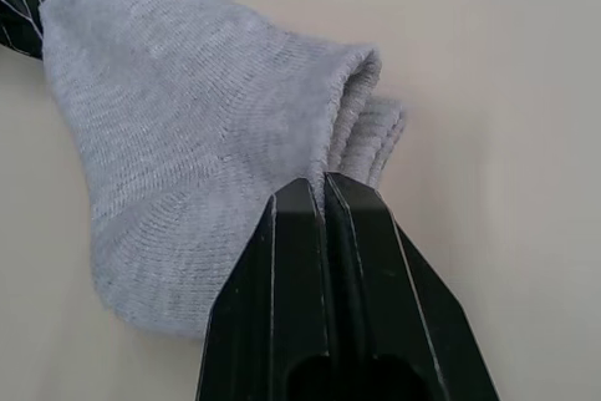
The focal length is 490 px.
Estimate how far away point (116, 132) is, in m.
0.165
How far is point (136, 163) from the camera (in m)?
0.151
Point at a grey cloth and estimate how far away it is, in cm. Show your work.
Location: (197, 106)
Endpoints: (129, 321), (244, 8)
Apparent size = √((244 − 129)² + (321 − 8)²) = 333 px
Physical size ≈ 10.2 cm
Distance = focal length × physical size ÷ apparent size = 490 × 10.2 ÷ 333 = 15.0 cm
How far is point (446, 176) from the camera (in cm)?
12.2
